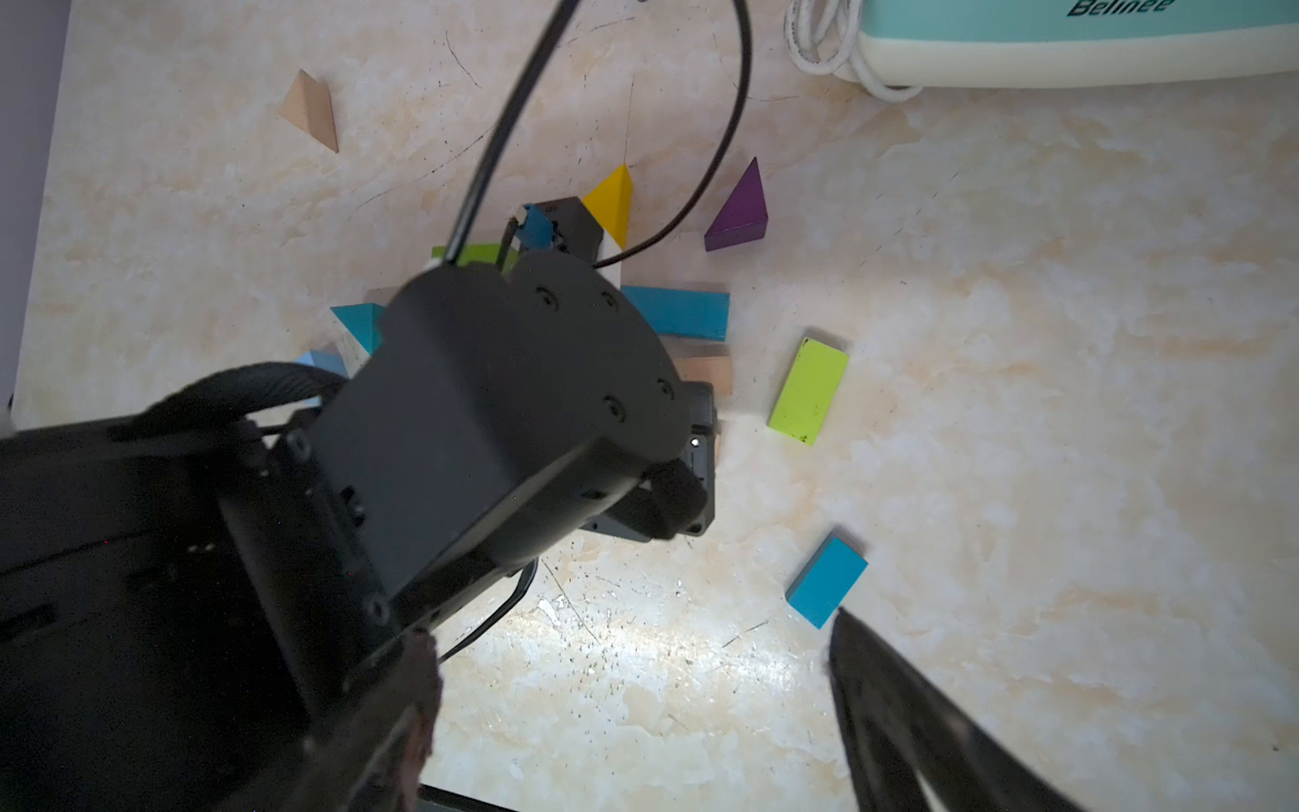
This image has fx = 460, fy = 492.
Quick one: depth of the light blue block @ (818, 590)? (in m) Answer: about 0.287 meters
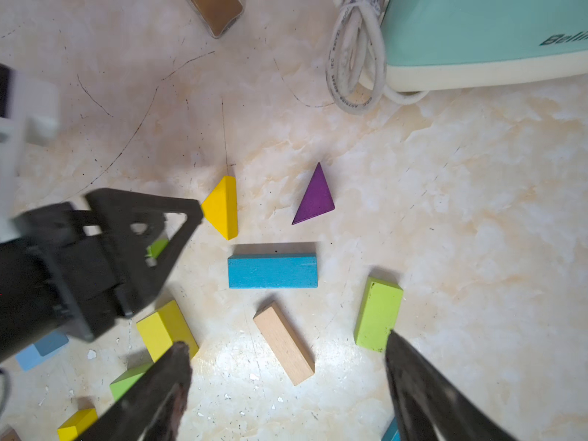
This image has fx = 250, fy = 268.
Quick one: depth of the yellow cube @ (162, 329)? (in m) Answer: about 0.248 meters
